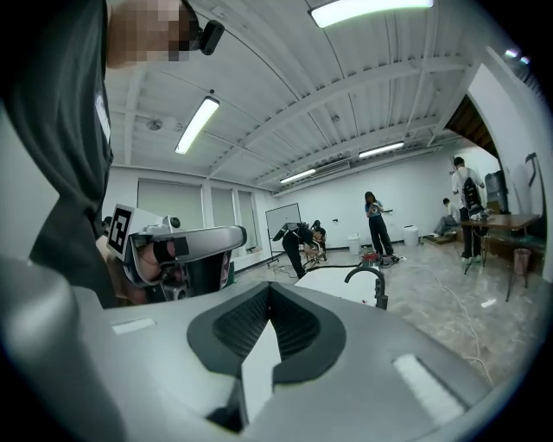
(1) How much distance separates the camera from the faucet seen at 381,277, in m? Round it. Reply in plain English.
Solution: About 0.5 metres from the camera.
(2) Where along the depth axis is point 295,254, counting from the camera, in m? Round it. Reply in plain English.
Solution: About 2.5 metres from the camera.
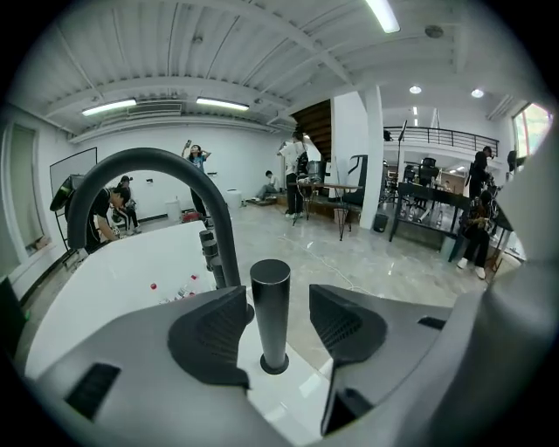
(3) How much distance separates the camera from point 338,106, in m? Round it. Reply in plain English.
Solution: About 2.2 metres from the camera.
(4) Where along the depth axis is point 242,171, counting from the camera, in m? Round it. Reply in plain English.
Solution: About 4.2 metres from the camera.
